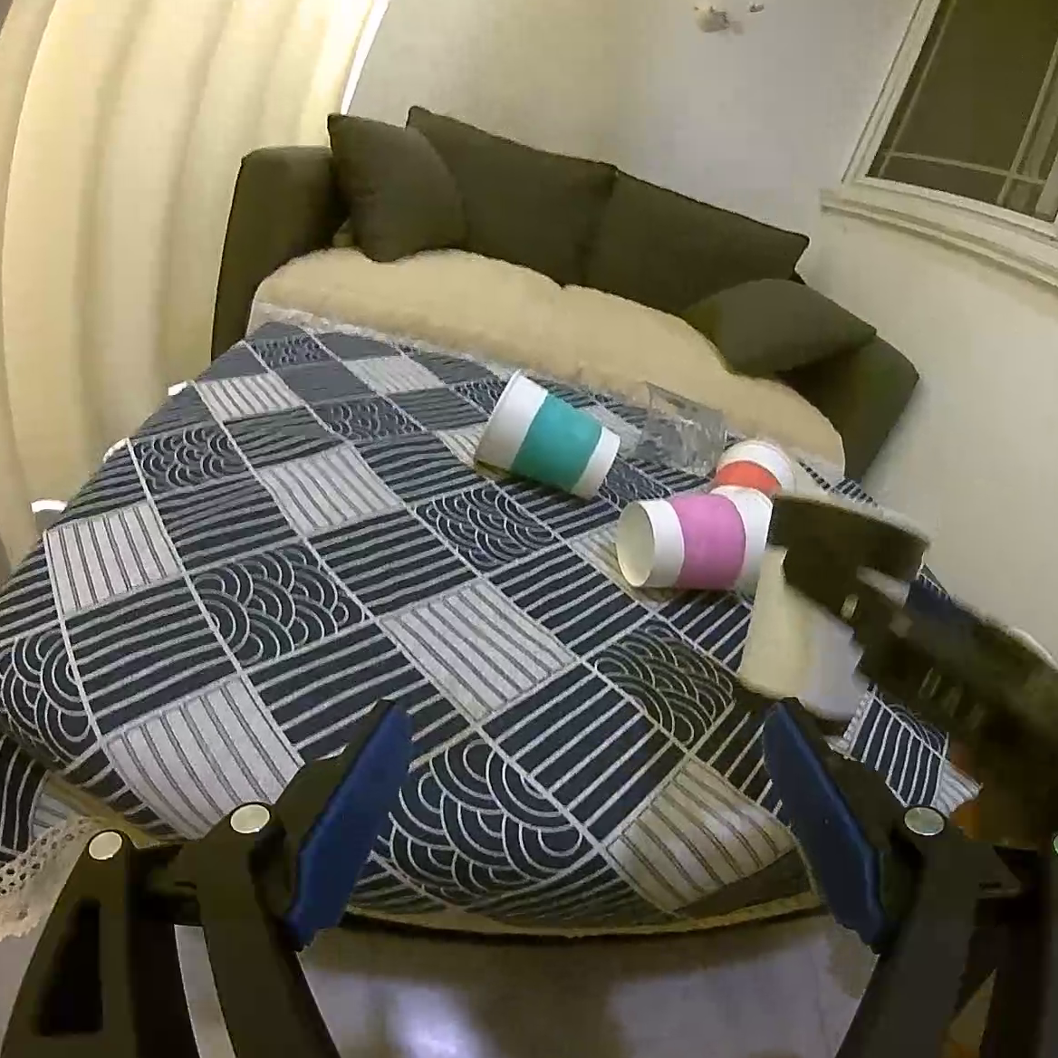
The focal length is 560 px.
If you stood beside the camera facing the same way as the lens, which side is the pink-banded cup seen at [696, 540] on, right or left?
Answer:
Right
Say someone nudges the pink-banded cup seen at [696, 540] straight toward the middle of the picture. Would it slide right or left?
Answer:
Left
